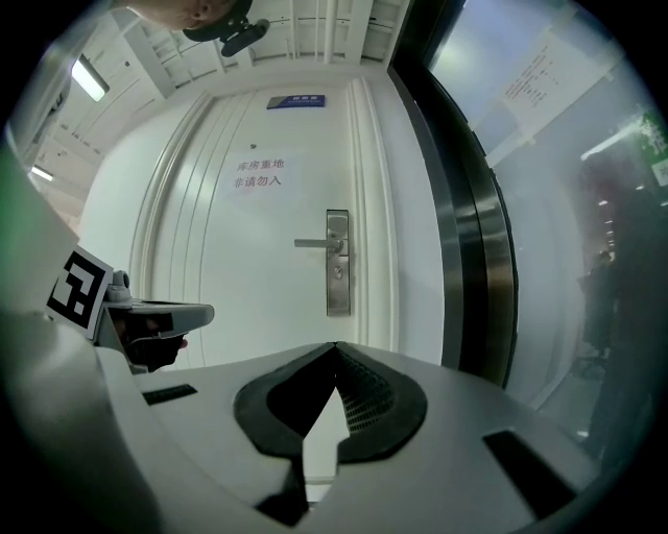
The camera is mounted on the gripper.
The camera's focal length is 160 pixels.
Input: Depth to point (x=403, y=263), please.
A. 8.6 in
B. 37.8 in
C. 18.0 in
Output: C.
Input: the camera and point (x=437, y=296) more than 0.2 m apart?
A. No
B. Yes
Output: B.
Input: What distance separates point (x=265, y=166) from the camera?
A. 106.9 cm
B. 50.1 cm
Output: B.
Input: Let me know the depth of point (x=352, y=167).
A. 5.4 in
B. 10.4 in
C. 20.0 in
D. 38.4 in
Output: C.
